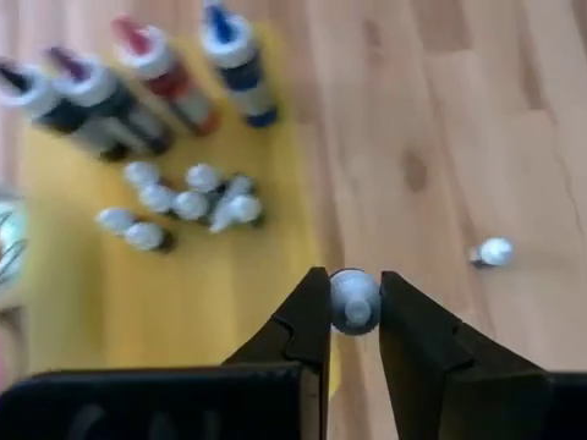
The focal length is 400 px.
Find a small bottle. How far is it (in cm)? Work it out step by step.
Position in the image: (147, 54)
Edge pixels: (149, 89), (182, 58)
Apparent size = sqrt((182 - 149)^2 + (89 - 58)^2) = 45 px
Actual size: about 2.9 cm
Depth = focal length * actual size / apparent size = 400 * 2.9 / 45 = 25.8 cm
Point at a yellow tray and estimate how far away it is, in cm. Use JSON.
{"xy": [131, 307], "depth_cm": 30.3}
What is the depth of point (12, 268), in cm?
28.2
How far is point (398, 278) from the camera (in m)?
0.101
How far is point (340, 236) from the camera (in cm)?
30.4
